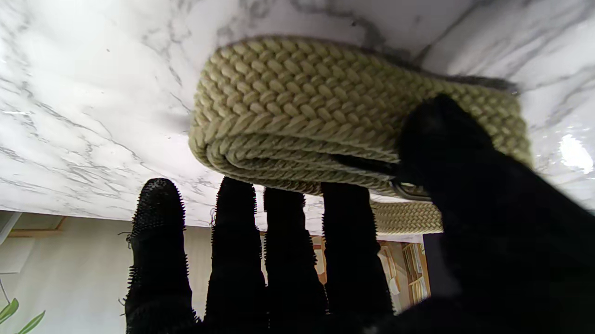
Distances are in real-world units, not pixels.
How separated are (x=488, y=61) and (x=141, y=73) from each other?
0.409ft

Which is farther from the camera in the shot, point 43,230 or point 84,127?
point 43,230

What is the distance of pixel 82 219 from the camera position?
47.6 centimetres

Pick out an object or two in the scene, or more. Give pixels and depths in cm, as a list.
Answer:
- coil (297, 106): 6.8 cm

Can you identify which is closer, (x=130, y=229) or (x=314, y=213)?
(x=314, y=213)

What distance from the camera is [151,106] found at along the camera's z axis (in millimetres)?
116

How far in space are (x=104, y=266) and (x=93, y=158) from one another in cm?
37.8

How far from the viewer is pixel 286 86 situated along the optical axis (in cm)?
6.9

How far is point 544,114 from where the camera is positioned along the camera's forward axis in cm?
11.5

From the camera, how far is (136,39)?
8.1 centimetres

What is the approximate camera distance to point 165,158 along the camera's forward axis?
173 millimetres

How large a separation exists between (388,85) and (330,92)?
0.064ft

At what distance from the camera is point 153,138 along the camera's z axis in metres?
0.145

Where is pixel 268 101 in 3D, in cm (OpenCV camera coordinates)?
(-0.6, -1.9, 6.9)

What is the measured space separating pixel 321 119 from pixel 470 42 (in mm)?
56

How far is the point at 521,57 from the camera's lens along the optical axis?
3.32 inches

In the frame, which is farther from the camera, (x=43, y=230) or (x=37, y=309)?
(x=43, y=230)

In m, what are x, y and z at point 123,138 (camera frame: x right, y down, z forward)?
(-0.098, -0.018, 0.147)
